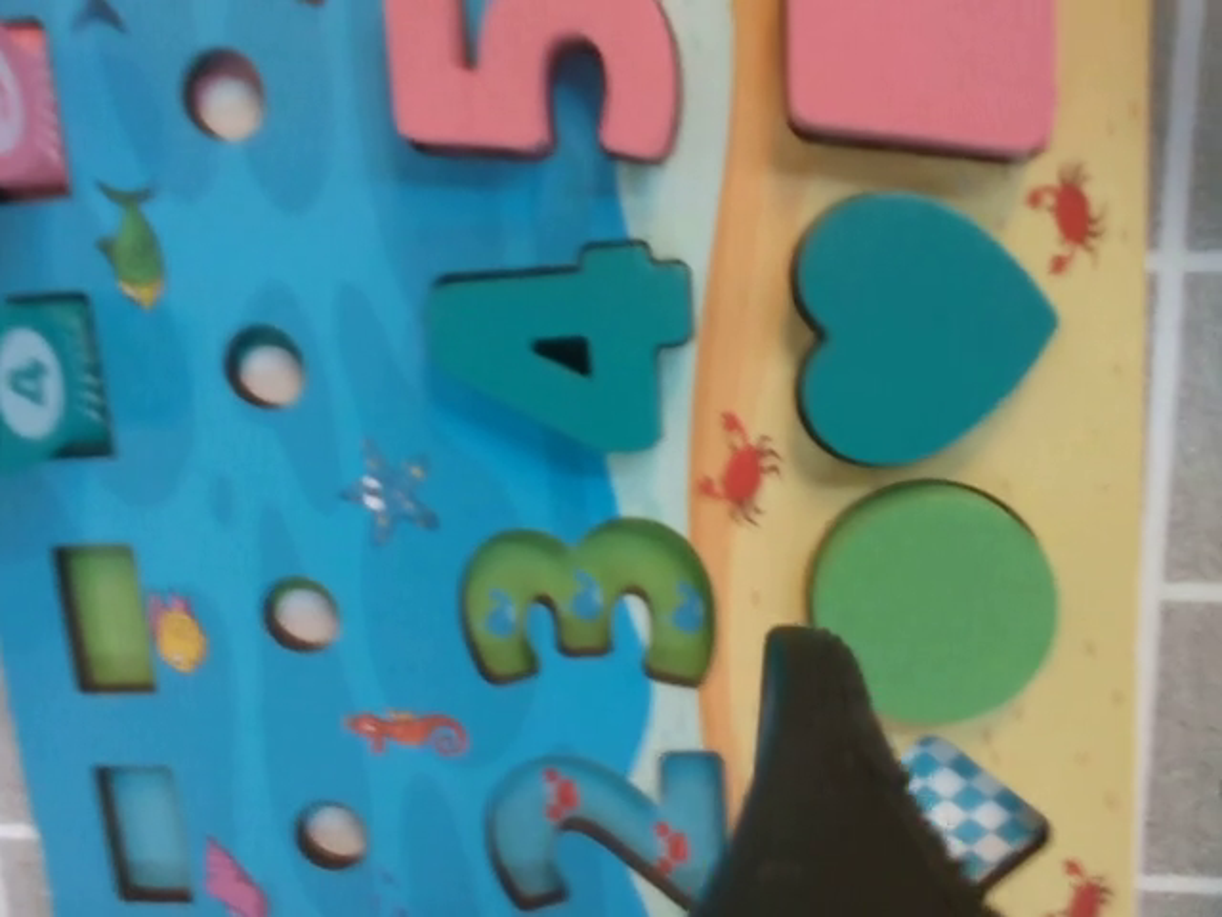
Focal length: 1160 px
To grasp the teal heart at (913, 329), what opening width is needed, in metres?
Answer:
Roughly 0.035 m.
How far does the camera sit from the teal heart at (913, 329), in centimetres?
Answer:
Roughly 16.1 cm.
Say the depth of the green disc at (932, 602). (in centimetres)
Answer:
Roughly 16.9 cm.
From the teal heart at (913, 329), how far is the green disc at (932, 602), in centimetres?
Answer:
Roughly 4.0 cm.
